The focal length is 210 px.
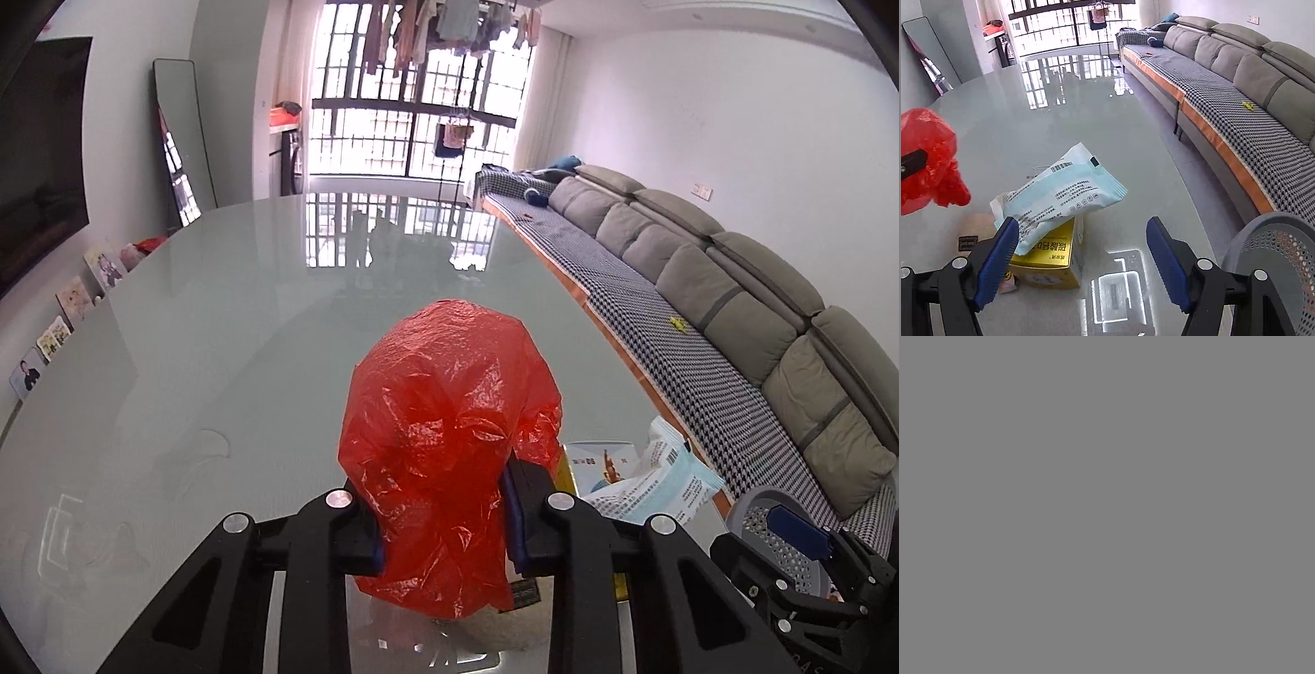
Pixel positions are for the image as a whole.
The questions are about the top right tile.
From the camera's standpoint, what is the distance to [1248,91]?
1165mm

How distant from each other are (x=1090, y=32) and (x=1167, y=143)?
2.82 metres

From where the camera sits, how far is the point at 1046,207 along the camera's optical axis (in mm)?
157

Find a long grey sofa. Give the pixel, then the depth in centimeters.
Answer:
[1253,85], 111.2 centimeters

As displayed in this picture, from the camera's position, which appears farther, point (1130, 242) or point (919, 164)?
point (1130, 242)

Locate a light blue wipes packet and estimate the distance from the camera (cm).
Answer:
(1057, 195), 16.2 cm

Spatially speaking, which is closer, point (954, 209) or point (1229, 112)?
point (954, 209)

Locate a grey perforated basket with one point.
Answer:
(1288,280)

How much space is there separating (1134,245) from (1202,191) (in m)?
1.12

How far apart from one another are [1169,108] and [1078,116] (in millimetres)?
1296

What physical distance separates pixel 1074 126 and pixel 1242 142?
78.2 cm

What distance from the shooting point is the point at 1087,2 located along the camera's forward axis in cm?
277.3

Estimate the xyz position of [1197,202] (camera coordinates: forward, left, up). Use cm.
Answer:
(114.2, -52.9, -19.4)

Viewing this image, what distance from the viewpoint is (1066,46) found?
325.9cm

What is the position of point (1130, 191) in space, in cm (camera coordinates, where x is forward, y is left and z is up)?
(28.3, -3.1, -3.1)

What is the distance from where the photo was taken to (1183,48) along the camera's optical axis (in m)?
1.95

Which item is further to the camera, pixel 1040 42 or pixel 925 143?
pixel 1040 42

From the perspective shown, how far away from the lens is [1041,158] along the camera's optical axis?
0.33 meters

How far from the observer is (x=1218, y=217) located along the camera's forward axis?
1.05 metres

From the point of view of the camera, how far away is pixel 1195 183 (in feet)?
4.10

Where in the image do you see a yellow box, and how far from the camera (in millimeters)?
(1047, 260), 153 millimeters
